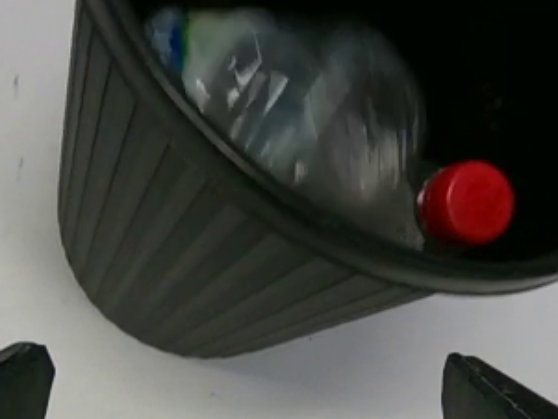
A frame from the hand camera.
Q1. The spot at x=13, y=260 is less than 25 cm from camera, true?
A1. No

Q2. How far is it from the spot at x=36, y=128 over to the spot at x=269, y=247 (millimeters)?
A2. I get 280 mm.

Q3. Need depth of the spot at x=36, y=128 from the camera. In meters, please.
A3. Its depth is about 0.458 m.

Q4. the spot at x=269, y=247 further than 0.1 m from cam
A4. Yes

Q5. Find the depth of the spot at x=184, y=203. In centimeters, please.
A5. Approximately 23.6 cm.

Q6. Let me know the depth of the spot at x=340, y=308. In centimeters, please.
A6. I'd say 27.7 cm.

